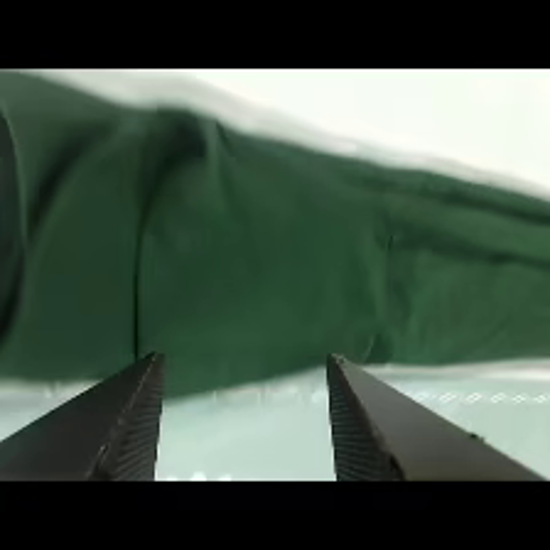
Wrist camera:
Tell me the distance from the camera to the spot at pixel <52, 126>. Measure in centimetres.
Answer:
Somewhere near 29.6 centimeters.
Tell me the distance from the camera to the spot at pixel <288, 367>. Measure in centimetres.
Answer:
Somewhere near 39.6 centimeters.
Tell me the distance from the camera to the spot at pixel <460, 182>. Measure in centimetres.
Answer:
Somewhere near 46.2 centimeters.
